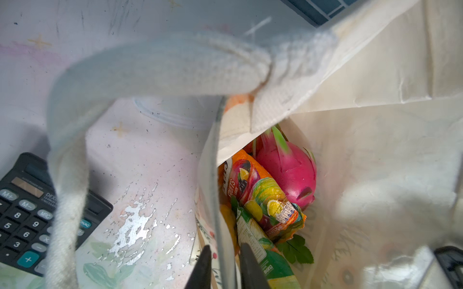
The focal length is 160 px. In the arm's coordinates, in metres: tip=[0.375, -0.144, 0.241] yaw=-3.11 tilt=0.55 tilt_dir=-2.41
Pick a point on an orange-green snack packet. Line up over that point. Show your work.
Orange-green snack packet: pixel (249, 184)
Going straight down, the gripper lands at: (170, 171)
Offset right in the image ≈ 0.070 m
Offset up in the image ≈ 0.008 m (measured parallel to the ground, though from here the point appears below the landing spot)
Image right, in the arm's axes = (cos(yaw), sin(yaw)) = (cos(-3.11), sin(-3.11)) = (-1.000, -0.032)
Image up, in the arm's axes = (-sin(yaw), cos(yaw)) = (0.032, -1.000)
Move = offset right × image right + offset up × image up = 0.070 × (-1.000, -0.032) + 0.008 × (0.032, -1.000) = (-0.070, -0.010) m
Target = tip + move = (0.375, -0.144) + (-0.070, -0.010) = (0.305, -0.154) m
Length of the move = √((-0.070)² + (-0.010)²) = 0.071 m
Lined up already (within 0.02 m)? 0.071 ≥ 0.02, so no
